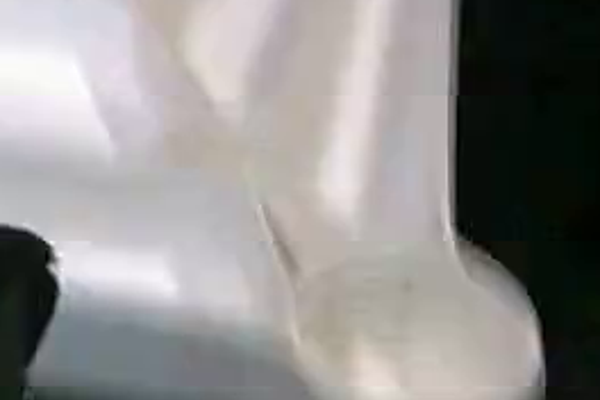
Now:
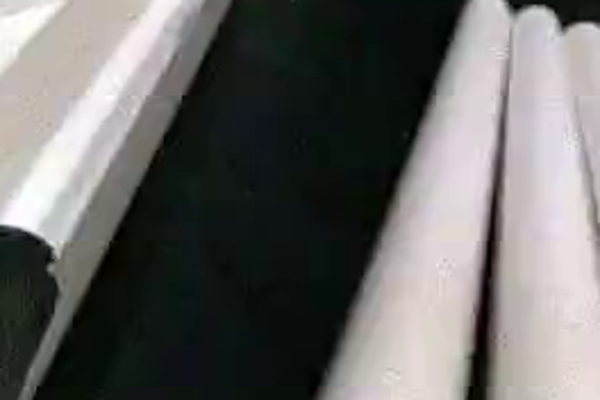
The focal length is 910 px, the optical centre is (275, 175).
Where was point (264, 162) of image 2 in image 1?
out of view
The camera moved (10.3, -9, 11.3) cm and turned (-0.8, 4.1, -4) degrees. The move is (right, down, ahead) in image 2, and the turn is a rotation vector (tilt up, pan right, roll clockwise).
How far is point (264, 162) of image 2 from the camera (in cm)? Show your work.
In image 1: out of view, so can't triangulate
Depth ≈ 35.0 cm
